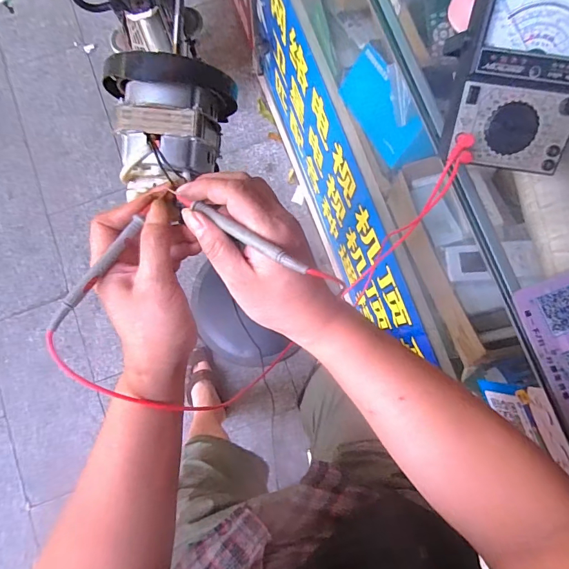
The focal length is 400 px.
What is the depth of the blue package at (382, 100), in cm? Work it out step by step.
Opposite edges: (361, 51), (431, 156)
Actual size ≈ 20.3 cm
Size in pixels = sqrt((431 - 361)^2 + (156 - 51)^2) = 126 px
Distance from the camera = focal length * actual size / size in pixels = 400 * 20.3 / 126 = 64.4 cm
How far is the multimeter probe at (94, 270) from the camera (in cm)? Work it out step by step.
Opposite edges: (143, 218), (47, 330)
Actual size ≈ 11.3 cm
Size in pixels = sqrt((143 - 47)^2 + (330 - 218)^2) = 148 px
Distance from the camera = focal length * actual size / size in pixels = 400 * 11.3 / 148 = 30.5 cm
